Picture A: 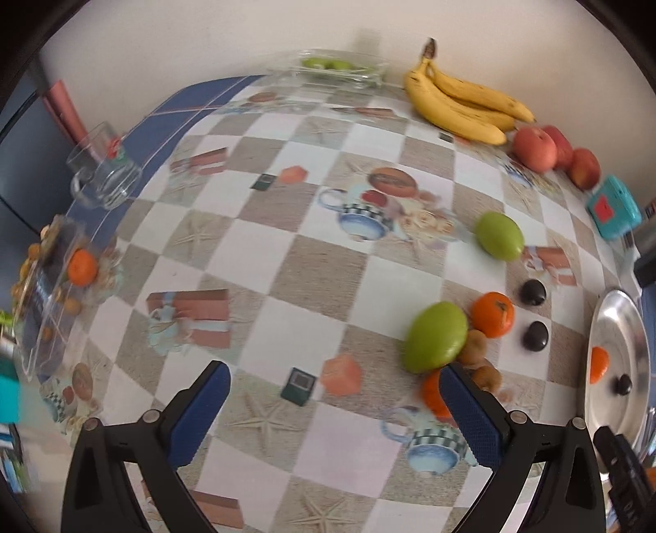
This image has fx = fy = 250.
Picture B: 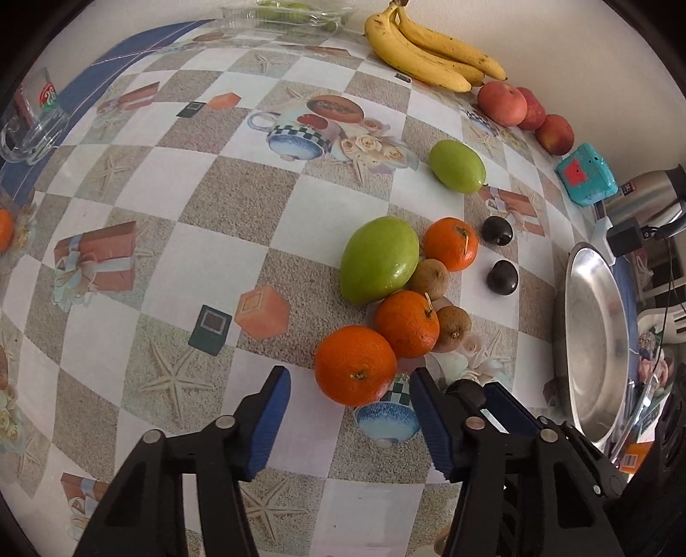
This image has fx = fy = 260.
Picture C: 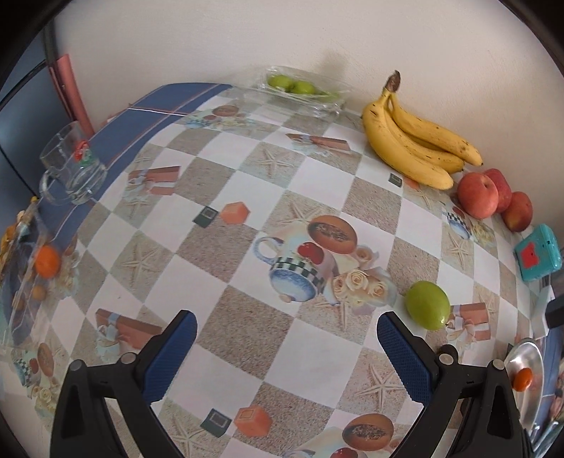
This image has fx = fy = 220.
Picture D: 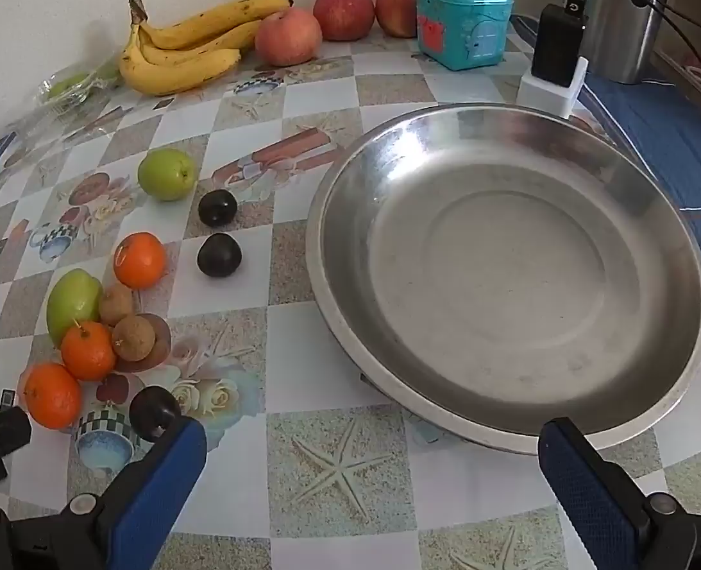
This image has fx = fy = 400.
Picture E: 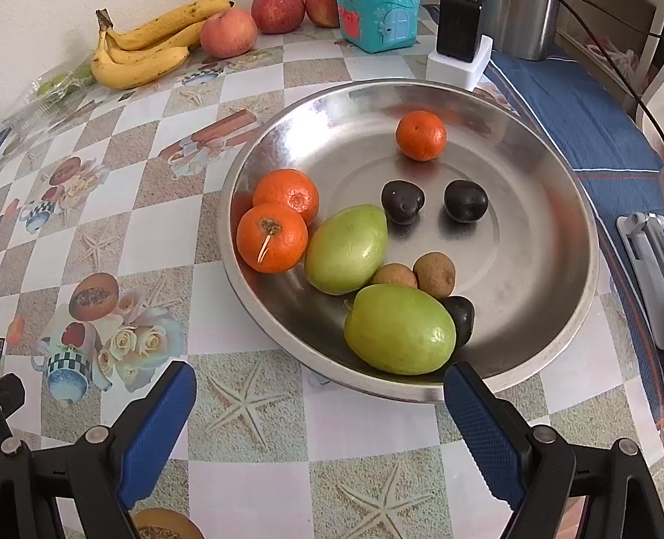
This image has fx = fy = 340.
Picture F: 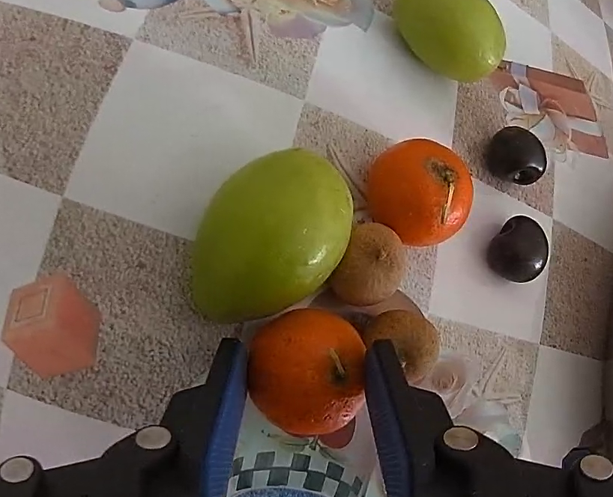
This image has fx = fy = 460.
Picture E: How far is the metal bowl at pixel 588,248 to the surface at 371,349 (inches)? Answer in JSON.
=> {"answer_in": 5.6}
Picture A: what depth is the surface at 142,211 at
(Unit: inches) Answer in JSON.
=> {"answer_in": 9.4}
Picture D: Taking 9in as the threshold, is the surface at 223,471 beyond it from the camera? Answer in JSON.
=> {"answer": false}
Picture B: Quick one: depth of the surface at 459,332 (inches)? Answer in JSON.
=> {"answer_in": 5.7}
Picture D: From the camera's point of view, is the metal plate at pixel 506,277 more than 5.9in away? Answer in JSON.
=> {"answer": true}
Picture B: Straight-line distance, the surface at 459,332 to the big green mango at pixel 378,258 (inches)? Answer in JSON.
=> {"answer_in": 2.6}
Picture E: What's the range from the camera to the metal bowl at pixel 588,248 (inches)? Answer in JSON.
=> {"answer_in": 6.1}
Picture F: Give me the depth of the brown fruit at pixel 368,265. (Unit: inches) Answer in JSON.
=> {"answer_in": 5.4}
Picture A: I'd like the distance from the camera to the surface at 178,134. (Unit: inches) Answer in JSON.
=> {"answer_in": 11.9}
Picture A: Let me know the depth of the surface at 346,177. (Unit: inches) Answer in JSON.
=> {"answer_in": 9.5}
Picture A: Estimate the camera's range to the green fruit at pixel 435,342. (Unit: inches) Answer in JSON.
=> {"answer_in": 5.9}
